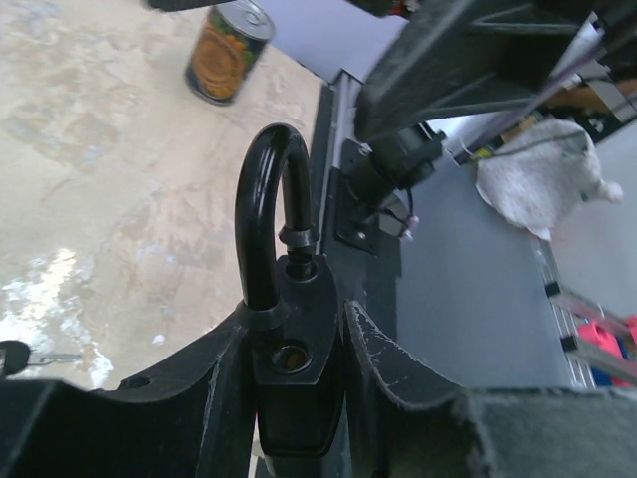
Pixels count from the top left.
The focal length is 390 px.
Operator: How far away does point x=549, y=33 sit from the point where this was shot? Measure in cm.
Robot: Approximately 11.3 centimeters.
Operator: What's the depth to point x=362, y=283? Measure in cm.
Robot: Approximately 48.4 centimeters.
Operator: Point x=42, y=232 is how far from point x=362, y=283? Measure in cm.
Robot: About 33.1 centimeters, straight-line.
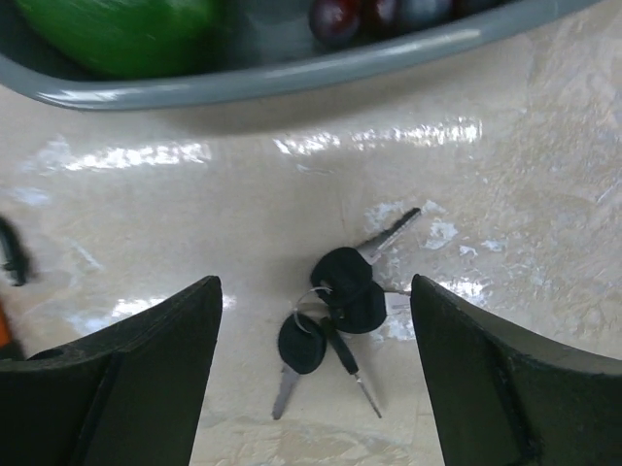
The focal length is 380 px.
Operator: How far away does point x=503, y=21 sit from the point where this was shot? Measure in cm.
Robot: Approximately 11.5 centimeters.
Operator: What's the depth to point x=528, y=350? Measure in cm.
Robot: Approximately 7.4 centimeters.
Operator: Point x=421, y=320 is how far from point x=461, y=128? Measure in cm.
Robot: About 9.9 centimeters, straight-line.
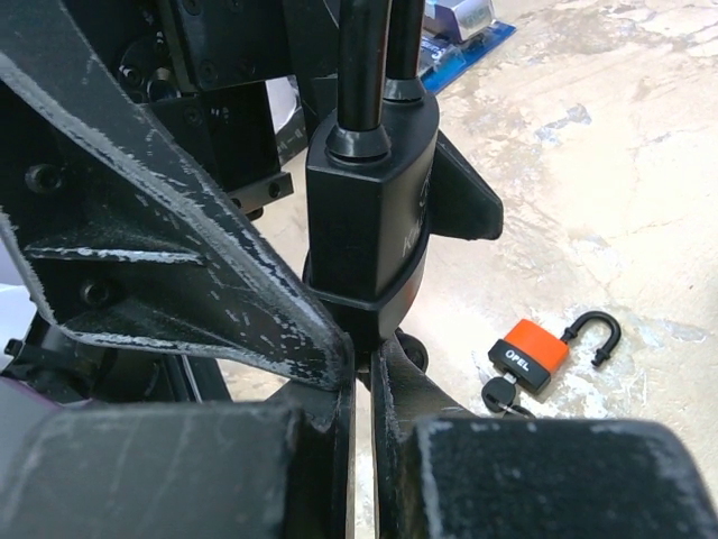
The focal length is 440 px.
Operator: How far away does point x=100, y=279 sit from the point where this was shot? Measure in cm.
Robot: Approximately 11.0 centimeters.
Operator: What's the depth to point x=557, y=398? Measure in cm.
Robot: Approximately 31.9 centimeters.
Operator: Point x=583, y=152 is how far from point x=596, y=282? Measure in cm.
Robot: About 14.3 centimeters, straight-line.
